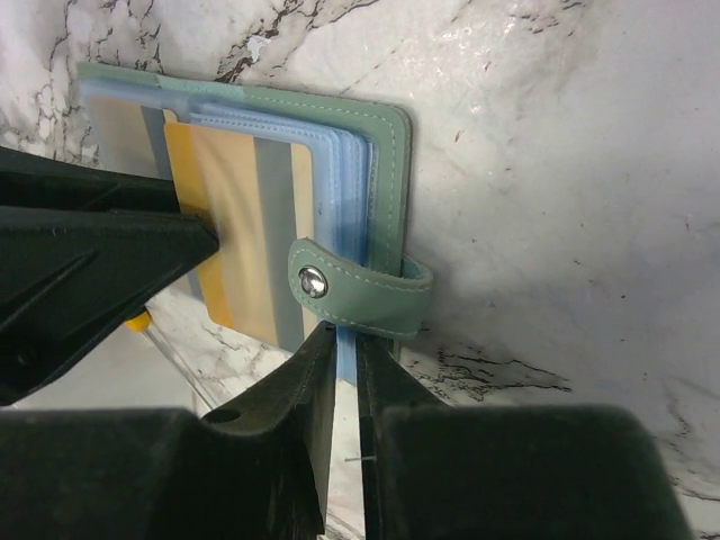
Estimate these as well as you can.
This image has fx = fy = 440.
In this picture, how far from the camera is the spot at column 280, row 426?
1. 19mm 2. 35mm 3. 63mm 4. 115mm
3
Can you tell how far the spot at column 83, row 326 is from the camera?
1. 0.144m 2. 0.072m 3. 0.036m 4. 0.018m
1
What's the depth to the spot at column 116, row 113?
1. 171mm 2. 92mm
1
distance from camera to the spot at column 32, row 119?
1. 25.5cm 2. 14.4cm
1
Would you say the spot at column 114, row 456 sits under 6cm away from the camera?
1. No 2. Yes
2
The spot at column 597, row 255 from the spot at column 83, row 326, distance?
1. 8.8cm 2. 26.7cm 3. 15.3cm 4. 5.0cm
3
